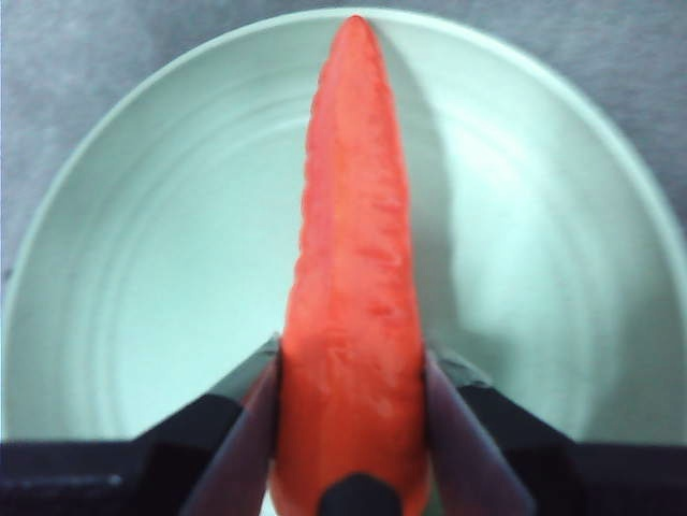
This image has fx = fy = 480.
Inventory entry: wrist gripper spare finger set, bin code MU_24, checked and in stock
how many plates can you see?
There is one plate.
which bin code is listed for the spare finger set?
MU_24
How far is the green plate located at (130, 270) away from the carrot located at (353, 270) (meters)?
0.100
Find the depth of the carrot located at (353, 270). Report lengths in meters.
0.115
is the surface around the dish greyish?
Yes, it's grey.
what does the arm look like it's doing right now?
It seems to be picking up a carrot from a plate or putting it down there.
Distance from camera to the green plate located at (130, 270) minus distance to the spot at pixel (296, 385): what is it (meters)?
0.064
